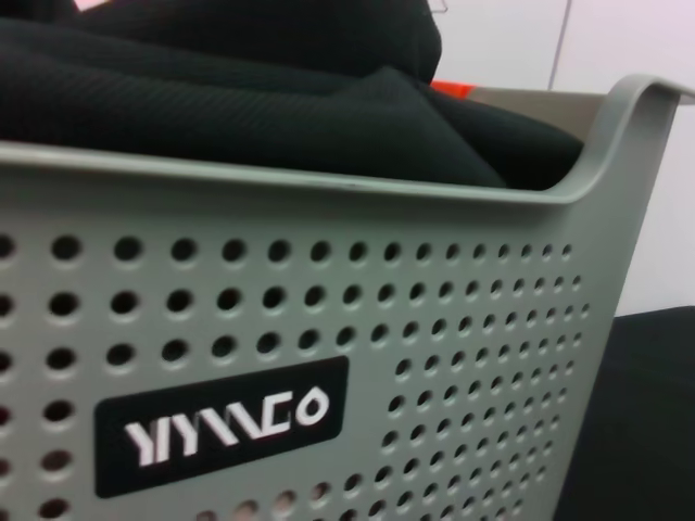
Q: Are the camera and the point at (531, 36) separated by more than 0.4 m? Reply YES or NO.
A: YES
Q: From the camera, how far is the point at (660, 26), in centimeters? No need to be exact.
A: From where the picture was taken, the point at (660, 26) is about 57 cm away.
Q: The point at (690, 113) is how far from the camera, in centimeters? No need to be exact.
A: The point at (690, 113) is at a depth of 64 cm.
